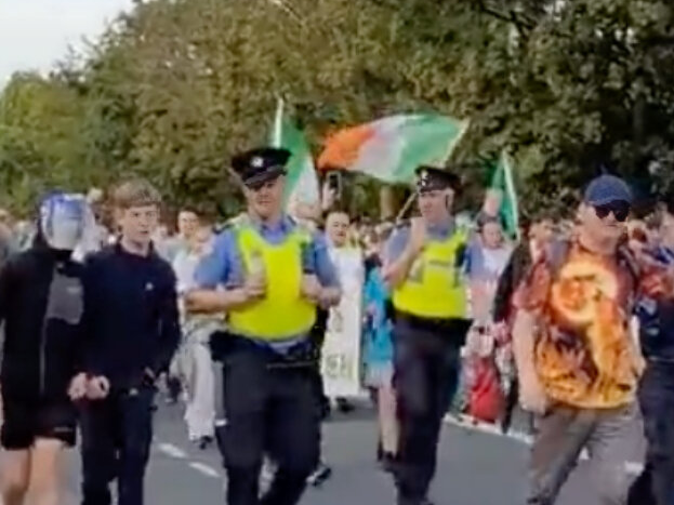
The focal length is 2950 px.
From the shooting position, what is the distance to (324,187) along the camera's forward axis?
3592cm

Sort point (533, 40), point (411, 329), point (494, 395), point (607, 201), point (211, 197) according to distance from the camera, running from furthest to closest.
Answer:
point (211, 197)
point (533, 40)
point (494, 395)
point (411, 329)
point (607, 201)

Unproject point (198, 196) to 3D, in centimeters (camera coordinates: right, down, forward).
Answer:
(-341, -139, 7273)

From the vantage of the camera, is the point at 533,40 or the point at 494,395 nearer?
the point at 494,395

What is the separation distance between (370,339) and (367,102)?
107 feet

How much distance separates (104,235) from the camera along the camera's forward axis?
623 inches

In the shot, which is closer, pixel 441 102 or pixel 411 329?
pixel 411 329

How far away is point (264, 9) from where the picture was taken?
58.0 m

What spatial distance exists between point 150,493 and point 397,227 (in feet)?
7.13

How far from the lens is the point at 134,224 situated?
12.9m

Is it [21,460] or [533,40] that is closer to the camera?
[21,460]

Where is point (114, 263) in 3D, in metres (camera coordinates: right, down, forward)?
(-0.98, 0.05, 12.93)

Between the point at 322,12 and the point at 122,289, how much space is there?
134 feet

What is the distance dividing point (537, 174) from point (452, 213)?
18.7m

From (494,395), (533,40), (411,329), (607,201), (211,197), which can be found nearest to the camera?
(607,201)

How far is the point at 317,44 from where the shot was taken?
55865 millimetres

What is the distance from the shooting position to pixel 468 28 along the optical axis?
110 ft

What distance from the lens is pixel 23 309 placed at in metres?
12.8

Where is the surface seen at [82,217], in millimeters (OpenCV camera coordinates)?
(-1120, -153, 12996)

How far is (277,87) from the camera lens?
185ft

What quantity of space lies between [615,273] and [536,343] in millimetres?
440

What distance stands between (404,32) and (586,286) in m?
22.6

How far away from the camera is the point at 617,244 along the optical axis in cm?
1220
